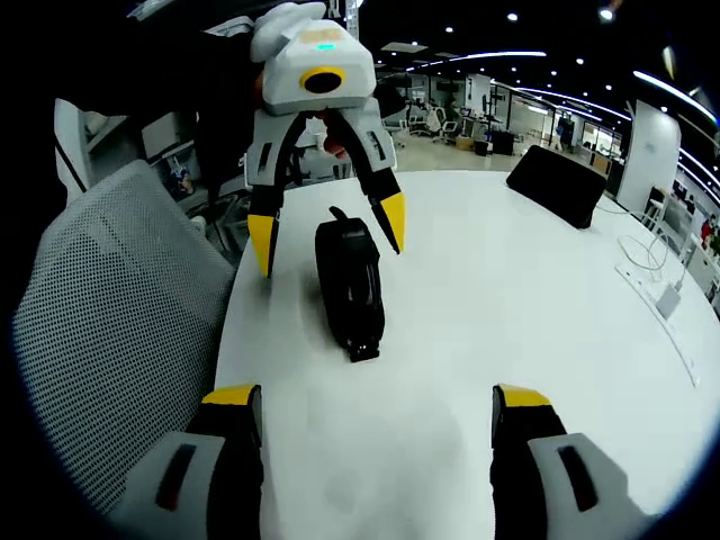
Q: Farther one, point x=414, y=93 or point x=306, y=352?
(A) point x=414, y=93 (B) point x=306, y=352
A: (A)
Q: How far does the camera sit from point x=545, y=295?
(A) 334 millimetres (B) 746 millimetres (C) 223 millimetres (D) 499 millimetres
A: (C)
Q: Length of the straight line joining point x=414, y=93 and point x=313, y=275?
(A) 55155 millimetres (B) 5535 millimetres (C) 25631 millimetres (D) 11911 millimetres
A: (B)
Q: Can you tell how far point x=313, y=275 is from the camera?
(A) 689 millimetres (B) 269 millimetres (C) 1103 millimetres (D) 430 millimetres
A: (B)
